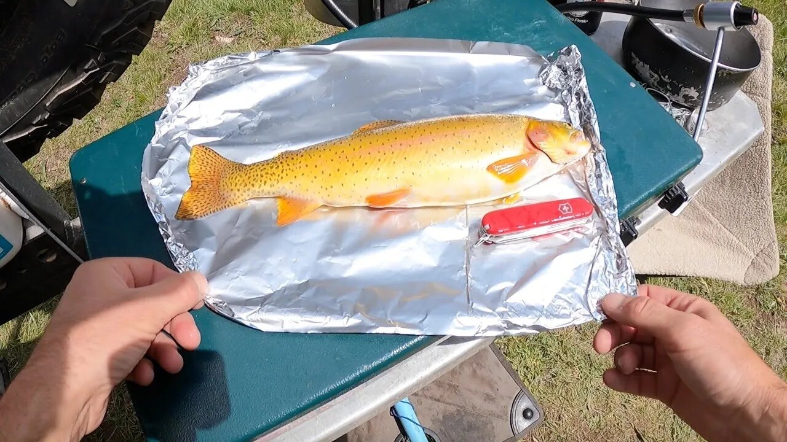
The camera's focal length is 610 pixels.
### distance camera the red swiss army knife
Answer in a sentence.
Relative to the camera, the red swiss army knife sits at a depth of 48 cm.

### Tell me whether the surface at column 751, row 372 is closer to the camera than the surface at column 485, row 172. Reply YES or NO.
YES

### Camera distance of the aluminum foil sheet? Answer in a sentence.
As far as I can tell, the aluminum foil sheet is 49 cm from the camera.

### Depth reading at the rainbow trout fish? Answer in a sentence.
The depth of the rainbow trout fish is 50 cm.

### how much farther is the surface at column 134, row 146 compared to the surface at column 220, row 348
Answer in a sentence.
Along the optical axis, the surface at column 134, row 146 is offset behind the surface at column 220, row 348 by 9 cm.

